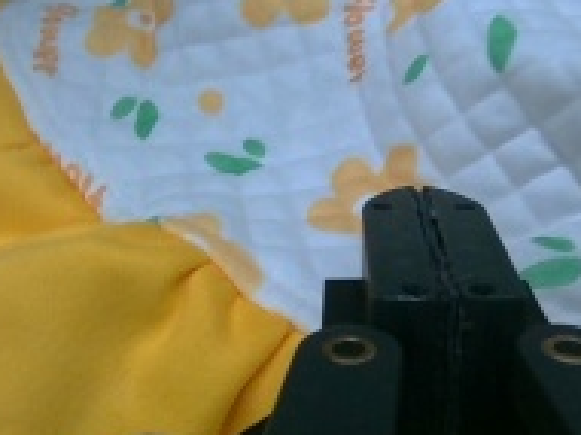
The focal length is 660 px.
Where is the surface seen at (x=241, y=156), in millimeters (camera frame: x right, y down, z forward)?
(-11, -15, 163)

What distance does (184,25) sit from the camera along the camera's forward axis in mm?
183

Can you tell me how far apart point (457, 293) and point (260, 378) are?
0.165ft

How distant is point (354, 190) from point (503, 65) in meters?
0.042

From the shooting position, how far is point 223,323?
0.402 feet

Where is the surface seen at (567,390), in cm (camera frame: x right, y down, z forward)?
(2.7, 1.7, 6.2)

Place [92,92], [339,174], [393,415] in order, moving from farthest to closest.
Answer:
[92,92], [339,174], [393,415]

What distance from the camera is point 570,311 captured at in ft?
0.369

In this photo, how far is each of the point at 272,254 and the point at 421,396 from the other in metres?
0.061

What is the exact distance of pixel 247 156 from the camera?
16.3cm

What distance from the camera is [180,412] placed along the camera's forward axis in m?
0.109

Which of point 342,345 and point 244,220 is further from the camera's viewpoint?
point 244,220

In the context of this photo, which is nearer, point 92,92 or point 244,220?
point 244,220

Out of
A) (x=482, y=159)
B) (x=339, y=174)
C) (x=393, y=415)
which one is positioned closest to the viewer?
(x=393, y=415)

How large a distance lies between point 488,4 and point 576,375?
3.99 inches

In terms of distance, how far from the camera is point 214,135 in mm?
168

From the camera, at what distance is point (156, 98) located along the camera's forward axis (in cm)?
17.7

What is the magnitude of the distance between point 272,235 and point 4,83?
99mm

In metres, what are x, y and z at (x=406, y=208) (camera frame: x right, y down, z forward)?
(0.018, -0.001, 0.101)

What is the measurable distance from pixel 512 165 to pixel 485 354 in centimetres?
6.2

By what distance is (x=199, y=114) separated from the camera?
172mm

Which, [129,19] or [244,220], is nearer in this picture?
[244,220]

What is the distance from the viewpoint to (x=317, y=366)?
69 mm
